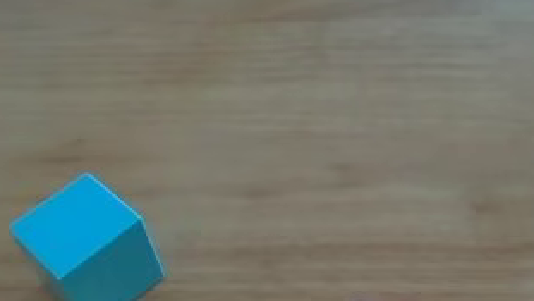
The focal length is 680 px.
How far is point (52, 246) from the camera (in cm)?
19.7
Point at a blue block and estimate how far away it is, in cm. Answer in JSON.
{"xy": [91, 246], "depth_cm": 19.6}
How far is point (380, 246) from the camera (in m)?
0.226
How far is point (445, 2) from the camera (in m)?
0.316
